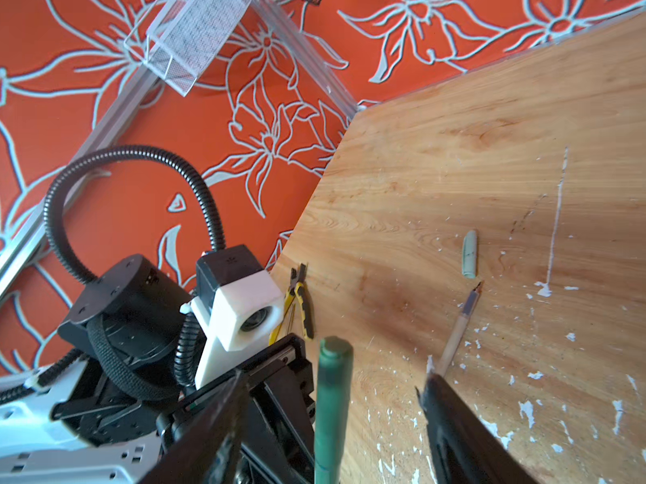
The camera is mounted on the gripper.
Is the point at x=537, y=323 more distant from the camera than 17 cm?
yes
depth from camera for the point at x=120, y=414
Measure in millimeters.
approx. 230 mm
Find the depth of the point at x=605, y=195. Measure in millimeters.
approx. 259 mm
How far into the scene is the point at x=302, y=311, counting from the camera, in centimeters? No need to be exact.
approx. 51 cm
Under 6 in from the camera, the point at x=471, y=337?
no
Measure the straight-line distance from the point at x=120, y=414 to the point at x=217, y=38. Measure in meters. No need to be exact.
approx. 0.60 m
